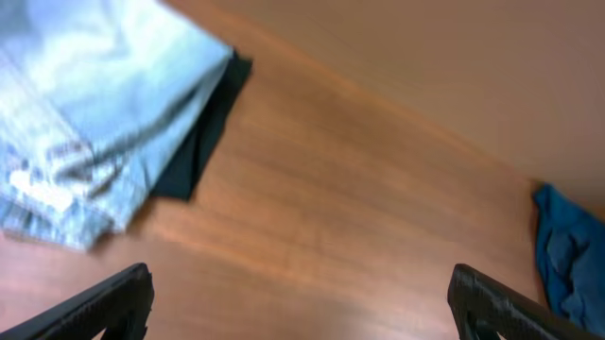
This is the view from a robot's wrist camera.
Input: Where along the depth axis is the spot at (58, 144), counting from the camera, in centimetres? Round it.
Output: It's 28 cm away.
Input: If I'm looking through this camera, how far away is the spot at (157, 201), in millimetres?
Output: 368 mm or so.
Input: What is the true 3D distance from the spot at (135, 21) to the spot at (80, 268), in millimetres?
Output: Straight line: 279 mm.
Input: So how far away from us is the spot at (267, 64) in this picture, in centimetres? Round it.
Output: Roughly 51 cm from the viewpoint.
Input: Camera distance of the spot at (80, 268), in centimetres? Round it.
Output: About 31 cm.
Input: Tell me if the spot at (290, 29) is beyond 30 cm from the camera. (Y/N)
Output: Y
